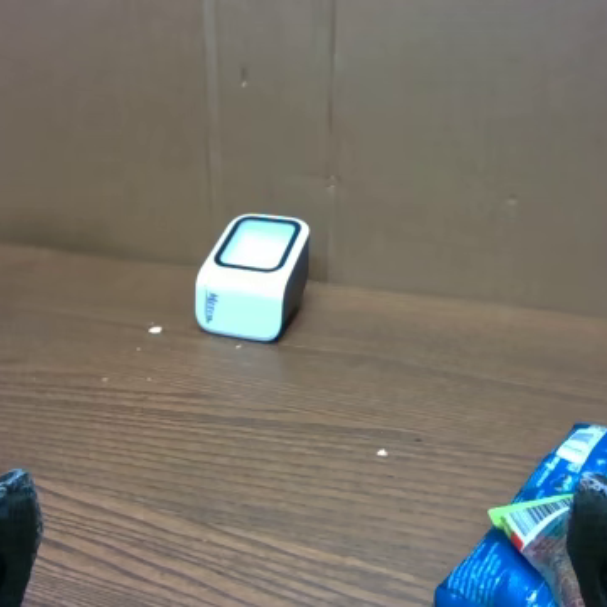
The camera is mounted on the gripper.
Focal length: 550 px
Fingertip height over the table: 187 mm
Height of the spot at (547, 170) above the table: 148 mm
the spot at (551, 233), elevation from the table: 84 mm
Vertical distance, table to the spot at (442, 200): 110 mm
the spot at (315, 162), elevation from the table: 141 mm
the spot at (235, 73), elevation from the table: 231 mm
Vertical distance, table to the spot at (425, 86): 223 mm
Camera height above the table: 259 mm
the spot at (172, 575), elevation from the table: 0 mm
